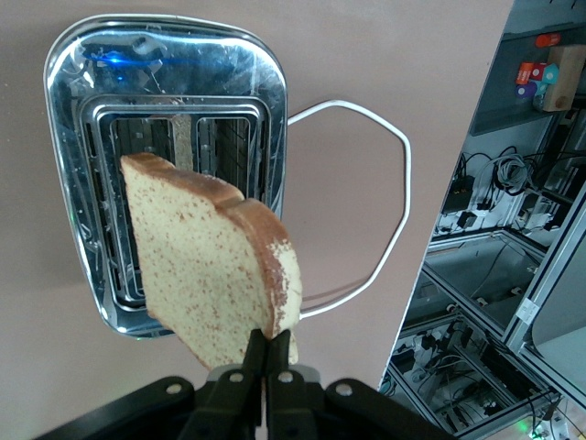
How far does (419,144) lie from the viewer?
563 millimetres

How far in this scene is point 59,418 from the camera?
1.730ft

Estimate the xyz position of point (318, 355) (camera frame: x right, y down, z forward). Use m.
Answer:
(0.046, 0.272, 0.719)

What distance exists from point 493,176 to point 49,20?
1.815m

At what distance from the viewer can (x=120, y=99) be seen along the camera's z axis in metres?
0.211

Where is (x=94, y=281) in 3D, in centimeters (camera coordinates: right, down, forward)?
(-15.2, 4.6, 26.7)

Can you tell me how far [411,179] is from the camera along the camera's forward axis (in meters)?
0.591

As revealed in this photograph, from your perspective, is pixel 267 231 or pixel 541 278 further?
pixel 541 278

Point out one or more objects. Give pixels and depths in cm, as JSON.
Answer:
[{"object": "bread", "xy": [206, 274], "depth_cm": 17.4}, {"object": "toaster", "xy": [165, 91], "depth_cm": 21.8}]

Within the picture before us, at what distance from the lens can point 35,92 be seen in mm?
335

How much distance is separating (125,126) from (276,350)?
6.79 inches

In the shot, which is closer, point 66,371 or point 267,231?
point 267,231

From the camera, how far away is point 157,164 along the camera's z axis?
200mm

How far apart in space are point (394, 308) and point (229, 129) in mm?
596

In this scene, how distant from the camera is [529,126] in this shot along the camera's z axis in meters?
1.638

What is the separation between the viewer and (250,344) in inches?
5.64

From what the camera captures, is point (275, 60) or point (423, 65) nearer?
point (275, 60)

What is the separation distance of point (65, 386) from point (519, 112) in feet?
5.967
